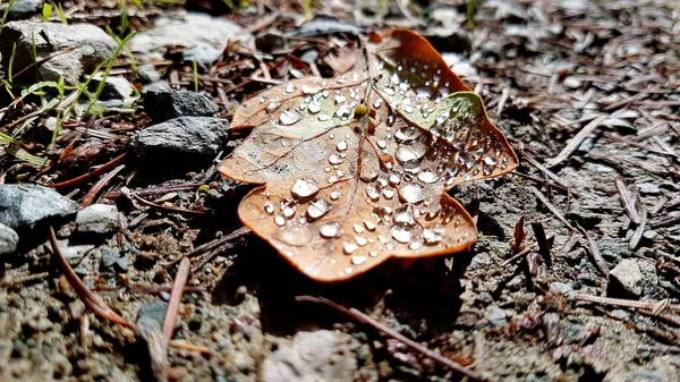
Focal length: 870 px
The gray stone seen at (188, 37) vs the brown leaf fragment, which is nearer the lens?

the brown leaf fragment

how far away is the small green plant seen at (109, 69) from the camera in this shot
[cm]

about 20.1 cm

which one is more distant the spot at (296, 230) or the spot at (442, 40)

the spot at (442, 40)

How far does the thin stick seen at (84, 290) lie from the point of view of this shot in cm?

about 16.3 cm

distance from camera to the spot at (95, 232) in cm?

about 17.3 cm

